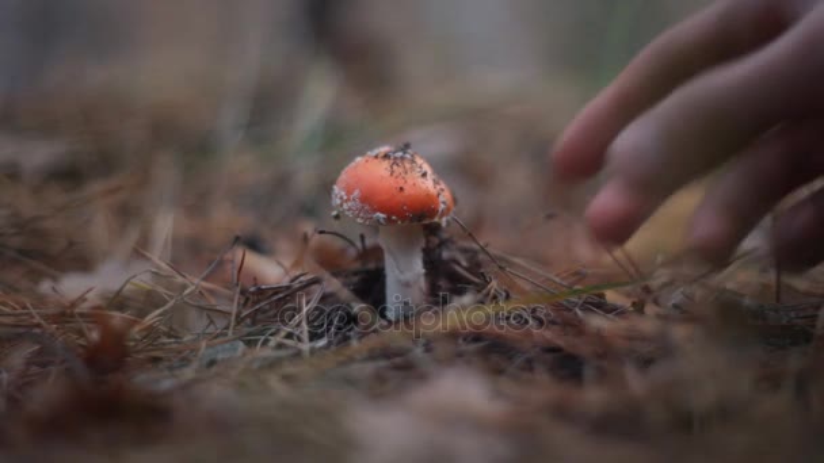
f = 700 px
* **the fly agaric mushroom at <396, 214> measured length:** 5.6 centimetres
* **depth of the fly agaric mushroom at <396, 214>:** 22.8 centimetres
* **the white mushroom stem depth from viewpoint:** 24.6 centimetres
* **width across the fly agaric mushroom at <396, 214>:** 3.9 centimetres
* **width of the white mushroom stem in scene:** 1.3 centimetres
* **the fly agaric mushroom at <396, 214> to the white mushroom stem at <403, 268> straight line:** 2.6 centimetres
